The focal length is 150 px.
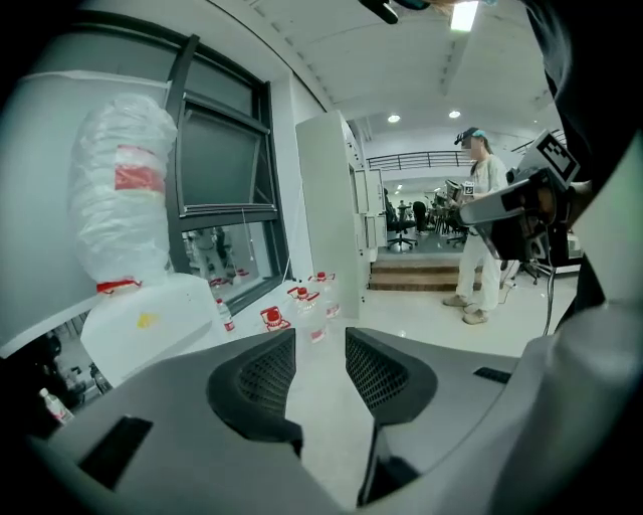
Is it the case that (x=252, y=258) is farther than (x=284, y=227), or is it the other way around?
(x=252, y=258)

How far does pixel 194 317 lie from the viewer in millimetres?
282

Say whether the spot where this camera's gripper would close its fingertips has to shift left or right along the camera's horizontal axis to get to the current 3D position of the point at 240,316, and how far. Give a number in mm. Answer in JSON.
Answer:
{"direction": "left", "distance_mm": 581}

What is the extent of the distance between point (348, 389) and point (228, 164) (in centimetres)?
185.6

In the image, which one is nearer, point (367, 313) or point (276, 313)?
point (276, 313)

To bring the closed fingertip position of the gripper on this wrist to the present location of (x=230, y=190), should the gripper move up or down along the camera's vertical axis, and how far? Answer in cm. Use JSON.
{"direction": "up", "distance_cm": 60.9}

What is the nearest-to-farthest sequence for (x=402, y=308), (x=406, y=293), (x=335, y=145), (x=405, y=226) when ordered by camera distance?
(x=335, y=145)
(x=402, y=308)
(x=406, y=293)
(x=405, y=226)

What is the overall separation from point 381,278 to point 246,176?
2.078 metres

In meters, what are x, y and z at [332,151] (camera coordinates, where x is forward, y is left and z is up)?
(1.126, -0.104, 0.882)

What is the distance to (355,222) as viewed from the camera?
123.6 cm

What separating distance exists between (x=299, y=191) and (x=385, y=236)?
4.688 ft

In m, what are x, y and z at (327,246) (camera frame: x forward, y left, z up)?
(1.364, -0.066, 0.085)

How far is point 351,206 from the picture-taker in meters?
1.183

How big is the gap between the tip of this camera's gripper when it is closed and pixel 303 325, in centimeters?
92.5

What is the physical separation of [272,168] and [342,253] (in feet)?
3.553

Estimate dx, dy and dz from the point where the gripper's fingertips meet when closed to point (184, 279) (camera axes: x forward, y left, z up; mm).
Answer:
(197, 349, -4)

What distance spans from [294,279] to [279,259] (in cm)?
27.2

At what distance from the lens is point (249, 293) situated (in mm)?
1286

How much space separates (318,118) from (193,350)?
171.3cm

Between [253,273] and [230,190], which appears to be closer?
[230,190]

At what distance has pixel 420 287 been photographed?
1733 millimetres

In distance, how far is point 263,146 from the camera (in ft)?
4.231

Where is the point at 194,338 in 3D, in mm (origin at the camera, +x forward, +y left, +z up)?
(285, 309, -203)

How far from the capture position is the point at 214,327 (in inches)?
13.31

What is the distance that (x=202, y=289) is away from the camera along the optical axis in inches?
12.29

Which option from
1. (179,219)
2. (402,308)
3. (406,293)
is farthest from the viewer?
(406,293)

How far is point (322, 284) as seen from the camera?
1257 mm
